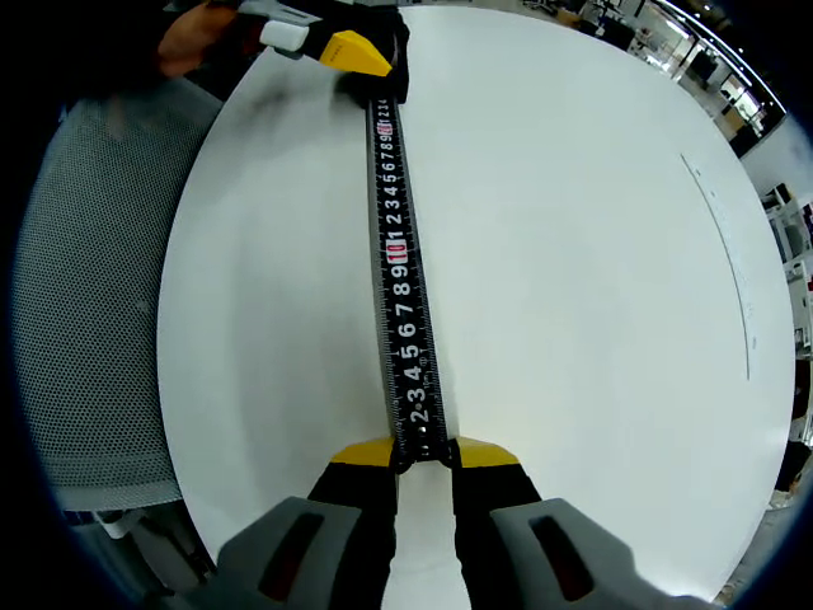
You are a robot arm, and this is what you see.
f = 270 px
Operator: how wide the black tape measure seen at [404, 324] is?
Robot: around 2 cm
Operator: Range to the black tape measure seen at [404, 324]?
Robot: around 12 cm
